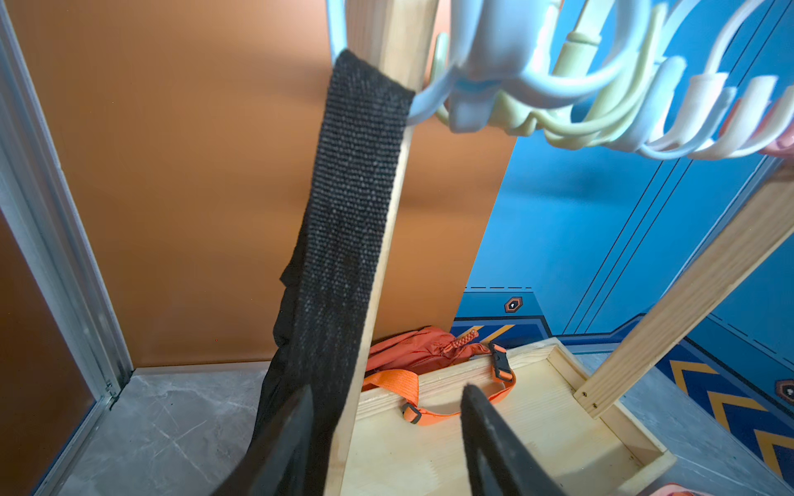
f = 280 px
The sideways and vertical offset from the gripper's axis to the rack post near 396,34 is 2mm to the right and 102mm up.
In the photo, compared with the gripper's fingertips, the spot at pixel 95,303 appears higher.
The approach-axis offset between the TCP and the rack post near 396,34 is 36mm.
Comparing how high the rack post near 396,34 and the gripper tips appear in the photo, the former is higher.
